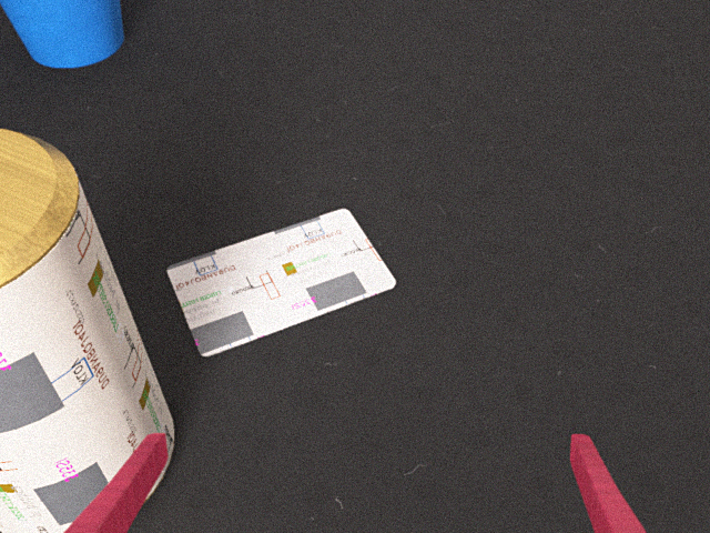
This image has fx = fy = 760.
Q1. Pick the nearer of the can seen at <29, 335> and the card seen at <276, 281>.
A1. can

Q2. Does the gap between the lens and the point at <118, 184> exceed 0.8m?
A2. No

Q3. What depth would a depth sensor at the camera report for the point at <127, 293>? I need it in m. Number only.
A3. 0.328

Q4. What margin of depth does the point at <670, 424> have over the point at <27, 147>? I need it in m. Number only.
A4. 0.075

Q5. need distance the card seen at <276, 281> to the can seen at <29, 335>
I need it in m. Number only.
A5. 0.150

